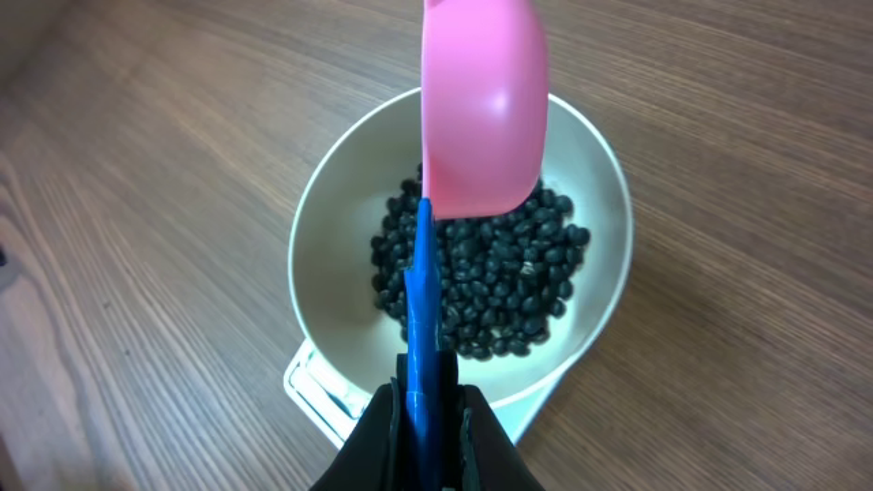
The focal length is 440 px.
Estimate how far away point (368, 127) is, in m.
0.248
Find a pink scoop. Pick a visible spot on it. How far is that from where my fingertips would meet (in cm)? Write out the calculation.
Where the fingertips would meet: pixel (430, 407), depth ≈ 9.5 cm
Pink scoop: pixel (483, 45), depth ≈ 11.6 cm
Forward = object depth − fingertip depth = 11.6 − 9.5 = 2.1 cm
Right of the fingertips ≈ 1.4 cm
Down from the fingertips ≈ -8.7 cm
Straight-line distance = √(forward² + right² + down²) = √(2.1² + 1.4² + (-8.7)²) = 9.1 cm
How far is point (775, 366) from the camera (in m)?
0.233
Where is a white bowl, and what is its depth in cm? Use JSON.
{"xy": [374, 157], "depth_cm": 26.2}
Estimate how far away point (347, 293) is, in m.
0.257
